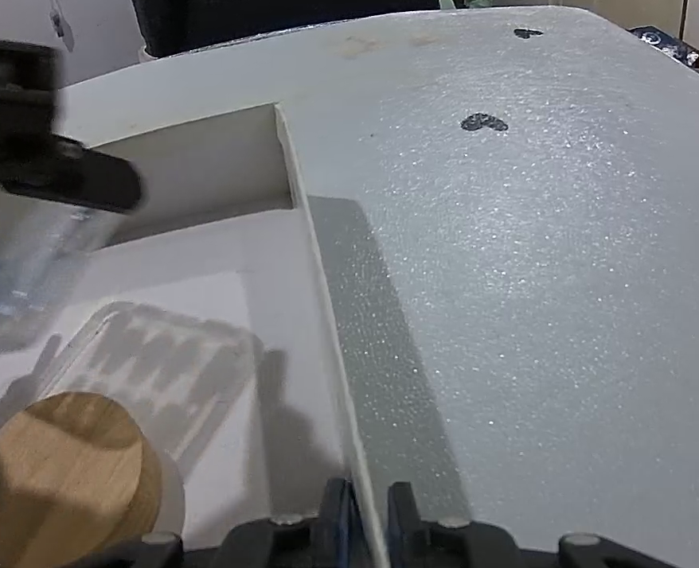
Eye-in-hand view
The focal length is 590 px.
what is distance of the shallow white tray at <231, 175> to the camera 28cm
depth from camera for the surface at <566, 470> 16cm
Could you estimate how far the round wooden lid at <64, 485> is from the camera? 16cm
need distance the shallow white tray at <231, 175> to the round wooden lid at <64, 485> 17cm
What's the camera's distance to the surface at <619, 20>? 186cm
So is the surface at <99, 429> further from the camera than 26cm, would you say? No
